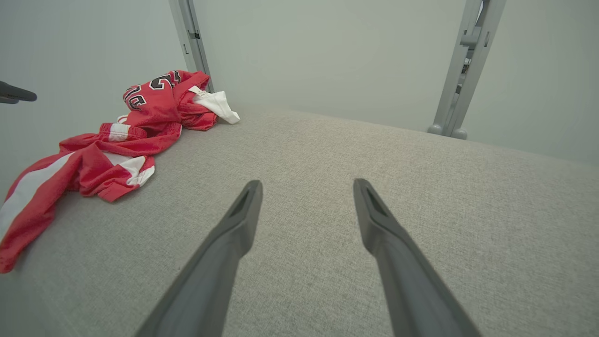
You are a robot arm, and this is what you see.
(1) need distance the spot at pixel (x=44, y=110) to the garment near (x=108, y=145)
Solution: 52.2cm
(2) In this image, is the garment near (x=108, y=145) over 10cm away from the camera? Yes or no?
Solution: yes
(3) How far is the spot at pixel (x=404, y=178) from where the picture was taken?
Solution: 28.5cm
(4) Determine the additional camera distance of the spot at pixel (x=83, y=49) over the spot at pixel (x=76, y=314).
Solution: 43.4cm
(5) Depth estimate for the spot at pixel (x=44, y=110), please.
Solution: 59.1cm
